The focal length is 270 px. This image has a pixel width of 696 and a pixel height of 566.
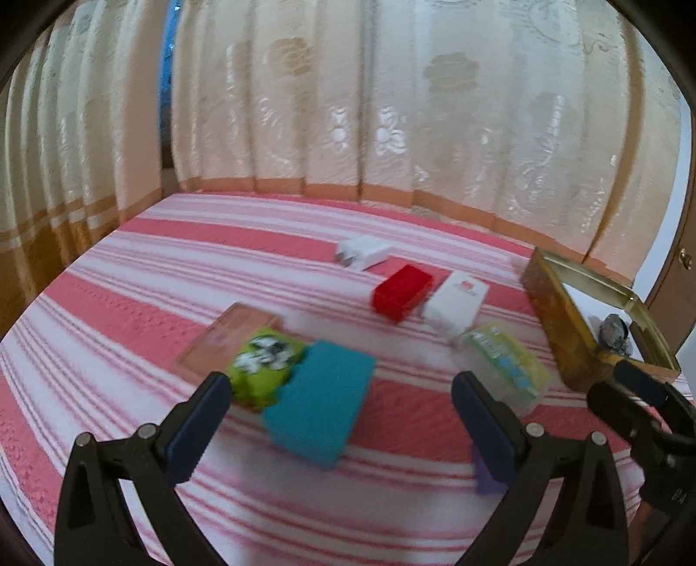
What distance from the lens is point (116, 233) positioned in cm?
30.9

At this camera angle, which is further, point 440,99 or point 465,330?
point 440,99

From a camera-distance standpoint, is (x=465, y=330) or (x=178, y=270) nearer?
(x=465, y=330)

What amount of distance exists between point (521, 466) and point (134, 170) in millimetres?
569

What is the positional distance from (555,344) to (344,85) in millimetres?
426

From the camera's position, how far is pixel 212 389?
0.088 metres

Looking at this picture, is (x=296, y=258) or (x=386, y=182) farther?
(x=386, y=182)

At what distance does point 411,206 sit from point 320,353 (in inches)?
14.00

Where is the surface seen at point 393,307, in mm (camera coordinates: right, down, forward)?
(42, 8, 209)

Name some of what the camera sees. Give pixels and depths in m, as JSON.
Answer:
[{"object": "teal box", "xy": [320, 403], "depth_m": 0.124}, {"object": "green box", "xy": [266, 362], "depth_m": 0.139}, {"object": "gold tin", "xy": [561, 331], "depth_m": 0.194}, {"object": "striped bed", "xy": [131, 279], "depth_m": 0.226}]

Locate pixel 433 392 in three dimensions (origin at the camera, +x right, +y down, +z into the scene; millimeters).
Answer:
(64, 65, 167)

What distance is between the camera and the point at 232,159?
1.336 feet

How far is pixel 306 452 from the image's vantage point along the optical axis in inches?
4.62

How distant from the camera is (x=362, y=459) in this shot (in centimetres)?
12.8

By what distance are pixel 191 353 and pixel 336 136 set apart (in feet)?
1.209

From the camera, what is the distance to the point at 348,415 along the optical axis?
0.120 meters

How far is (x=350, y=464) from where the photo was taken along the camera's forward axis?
0.412ft

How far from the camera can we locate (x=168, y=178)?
0.441m
